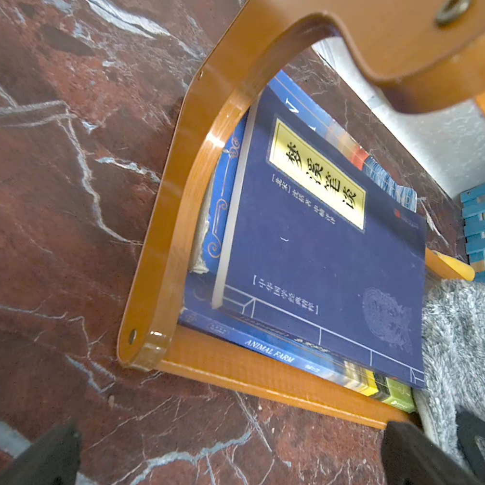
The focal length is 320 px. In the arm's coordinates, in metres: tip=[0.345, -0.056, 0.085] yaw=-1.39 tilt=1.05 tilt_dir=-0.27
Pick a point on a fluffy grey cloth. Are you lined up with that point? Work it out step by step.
Fluffy grey cloth: at (465, 357)
Going straight down, the gripper lands at: (132, 431)
Gap right in the image ≈ 0.251 m
Gap up in the image ≈ 0.045 m
Image right, in the arm's axes = (cos(yaw), sin(yaw)) = (cos(-1.39), sin(-1.39)) = (0.180, -0.984)
Image up, in the arm's axes = (-sin(yaw), cos(yaw)) = (0.984, 0.180)
Move = gap right × image right + gap up × image up = 0.251 × (0.180, -0.984) + 0.045 × (0.984, 0.180) = (0.089, -0.239) m
Goal = tip + move = (0.345, -0.056) + (0.089, -0.239) = (0.434, -0.295) m
Distance to move = √(0.089² + (-0.239)²) = 0.255 m
Lined up (within 0.02 m)? 0.255 ≥ 0.02, so no
